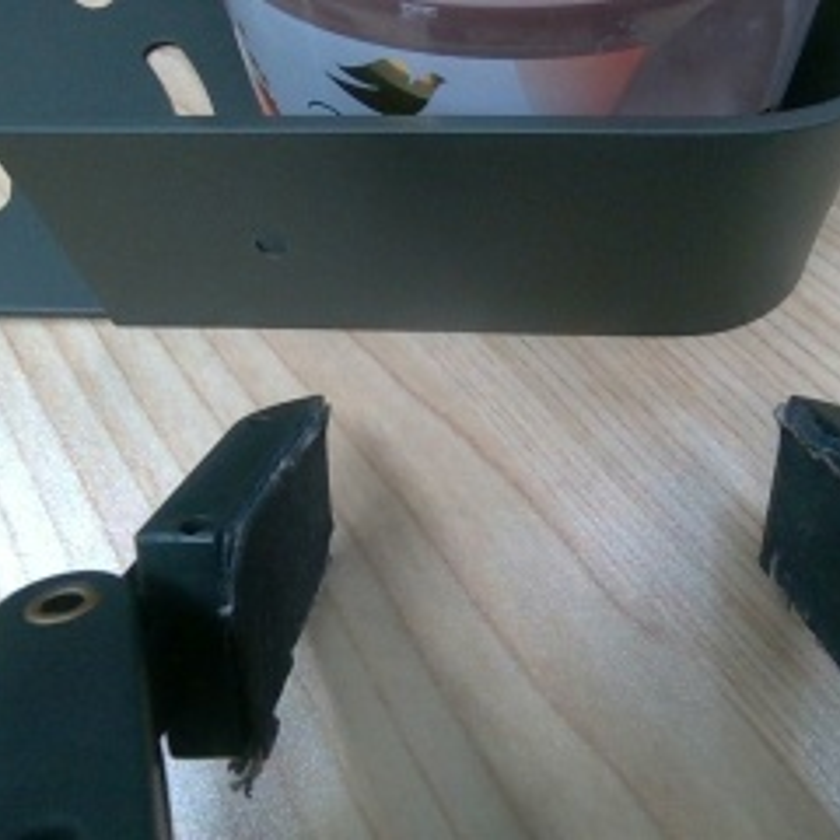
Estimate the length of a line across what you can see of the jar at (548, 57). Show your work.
True size ≈ 7.6 cm
Endpoints: (246, 57), (796, 57)
Size in pixels = 796 − 246 = 550 px
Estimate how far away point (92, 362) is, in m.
0.12
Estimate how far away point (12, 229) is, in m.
0.14
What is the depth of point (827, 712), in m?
0.10
